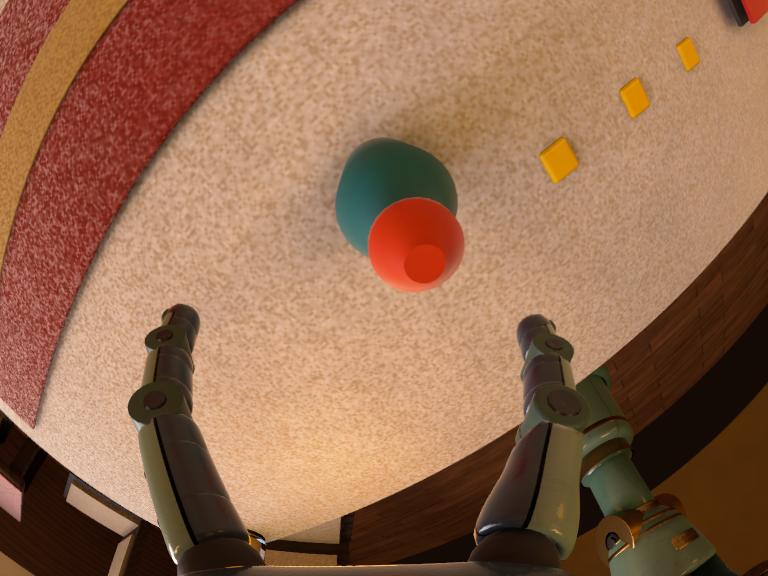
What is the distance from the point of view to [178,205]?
0.299m

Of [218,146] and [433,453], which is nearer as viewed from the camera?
[218,146]

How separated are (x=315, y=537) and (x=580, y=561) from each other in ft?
11.340

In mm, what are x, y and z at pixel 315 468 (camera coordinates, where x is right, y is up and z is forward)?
(-107, -281, 490)

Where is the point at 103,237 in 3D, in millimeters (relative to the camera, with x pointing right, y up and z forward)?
(-307, 55, 295)

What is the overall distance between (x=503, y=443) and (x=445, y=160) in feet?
5.923

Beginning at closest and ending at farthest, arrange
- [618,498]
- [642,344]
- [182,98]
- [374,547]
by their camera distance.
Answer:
[182,98] → [618,498] → [642,344] → [374,547]

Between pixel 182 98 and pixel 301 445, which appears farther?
pixel 301 445

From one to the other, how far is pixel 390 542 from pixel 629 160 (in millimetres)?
2866

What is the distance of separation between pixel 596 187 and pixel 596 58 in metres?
0.141

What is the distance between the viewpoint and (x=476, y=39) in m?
0.252

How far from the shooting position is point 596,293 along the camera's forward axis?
38.3cm

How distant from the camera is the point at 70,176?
0.256 meters

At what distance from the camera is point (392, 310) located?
37.0 cm

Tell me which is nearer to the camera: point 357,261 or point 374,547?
point 357,261

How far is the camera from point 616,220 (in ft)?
1.116

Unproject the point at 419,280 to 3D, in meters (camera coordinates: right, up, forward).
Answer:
(0.012, 0.003, 0.117)

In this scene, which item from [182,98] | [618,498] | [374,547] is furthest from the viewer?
[374,547]

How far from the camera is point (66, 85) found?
0.208 metres

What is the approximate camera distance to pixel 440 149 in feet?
0.979

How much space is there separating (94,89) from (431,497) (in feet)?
7.669

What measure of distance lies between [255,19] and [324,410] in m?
0.439

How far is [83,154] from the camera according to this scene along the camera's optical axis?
9.80 inches
